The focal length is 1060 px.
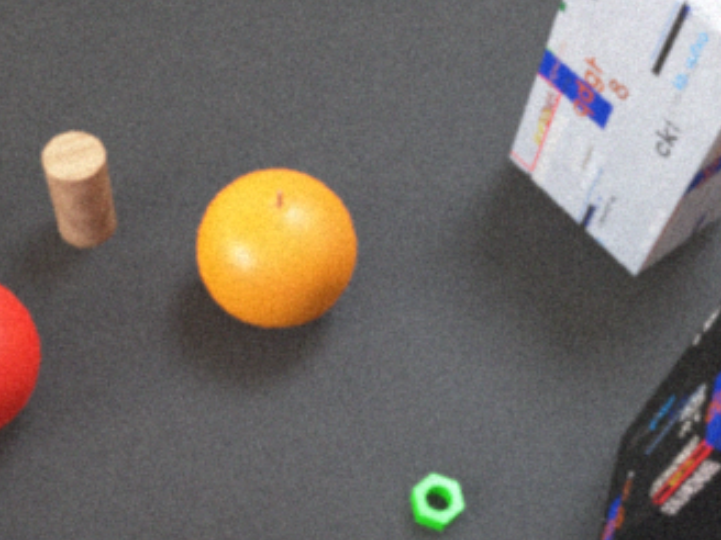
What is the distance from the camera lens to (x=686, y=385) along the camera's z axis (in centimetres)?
40.2

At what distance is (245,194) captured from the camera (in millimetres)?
471

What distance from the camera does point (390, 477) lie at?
474mm

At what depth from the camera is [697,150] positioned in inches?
18.41

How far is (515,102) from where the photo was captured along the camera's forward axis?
0.604 metres

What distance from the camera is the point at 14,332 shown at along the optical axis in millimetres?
434

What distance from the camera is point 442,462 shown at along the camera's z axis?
0.481 metres

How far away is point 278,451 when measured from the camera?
0.476 m

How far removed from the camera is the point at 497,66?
2.028 ft
